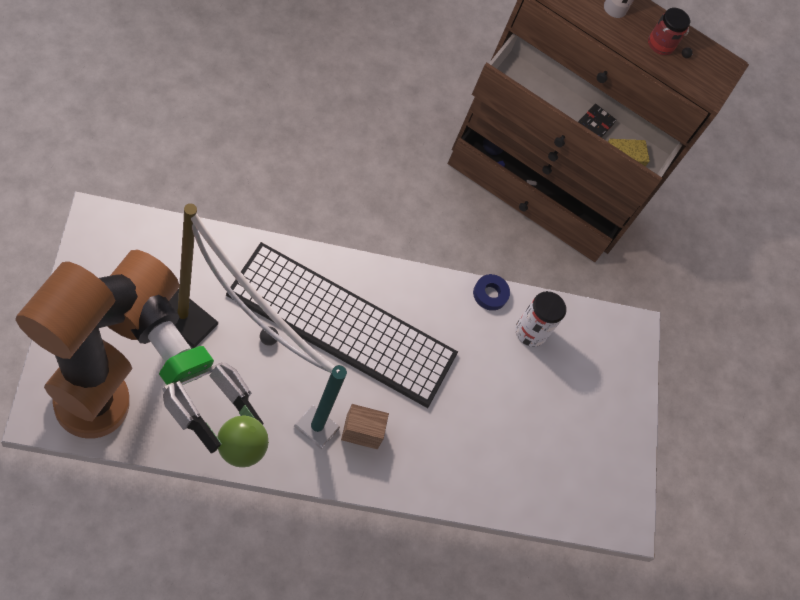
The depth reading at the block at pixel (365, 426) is 2.04 m.
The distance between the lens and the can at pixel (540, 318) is 2.14 m.
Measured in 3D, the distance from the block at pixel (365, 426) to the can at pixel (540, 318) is 0.39 m.
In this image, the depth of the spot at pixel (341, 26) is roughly 3.57 m.
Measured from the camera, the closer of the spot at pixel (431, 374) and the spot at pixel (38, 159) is the spot at pixel (431, 374).
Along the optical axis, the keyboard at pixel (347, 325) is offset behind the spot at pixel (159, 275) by 0.36 m.
